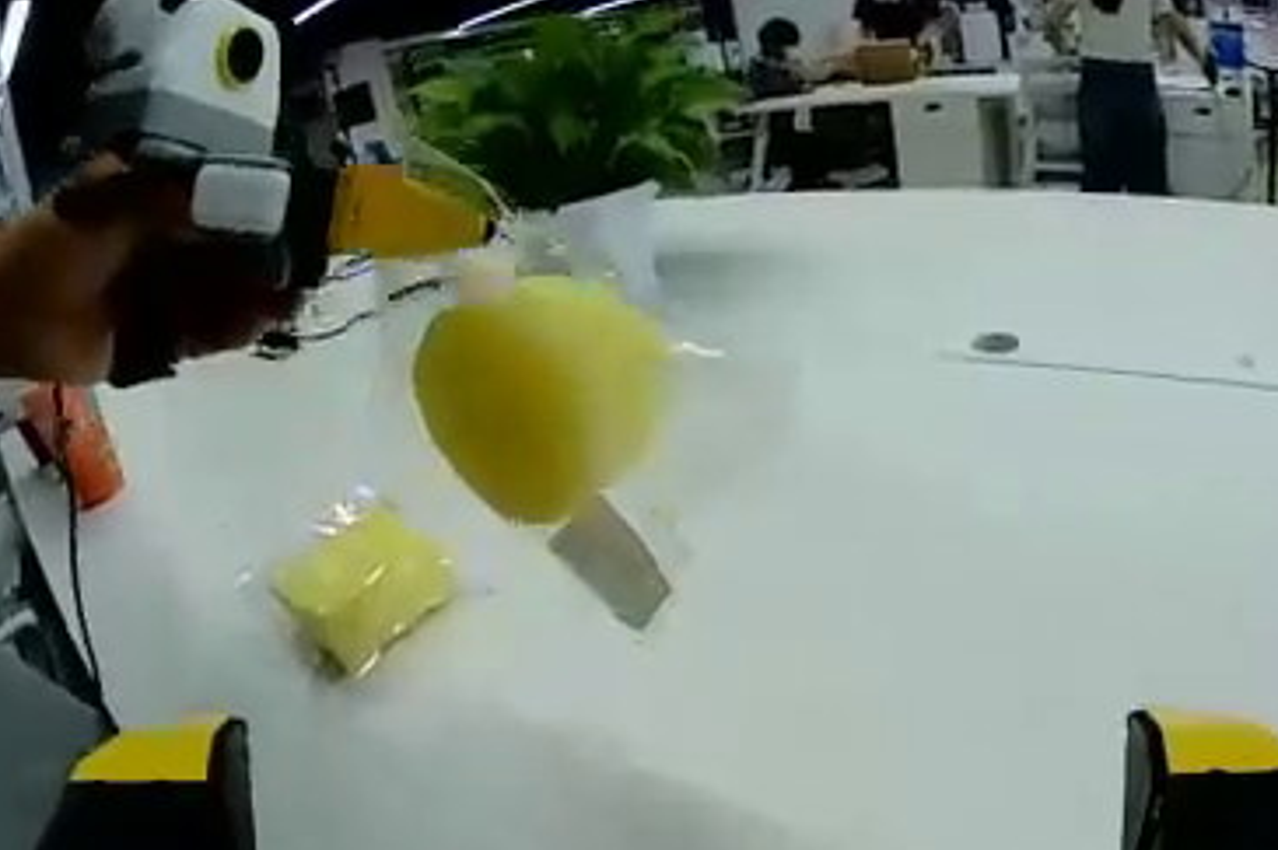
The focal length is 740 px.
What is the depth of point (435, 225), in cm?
21.4
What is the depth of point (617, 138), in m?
0.725
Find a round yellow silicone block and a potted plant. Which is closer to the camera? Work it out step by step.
Round yellow silicone block: pixel (537, 379), depth ≈ 20.8 cm
Potted plant: pixel (579, 120), depth ≈ 68.2 cm
Depths: 20.8 < 68.2
Answer: round yellow silicone block
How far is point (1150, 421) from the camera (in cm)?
42.2
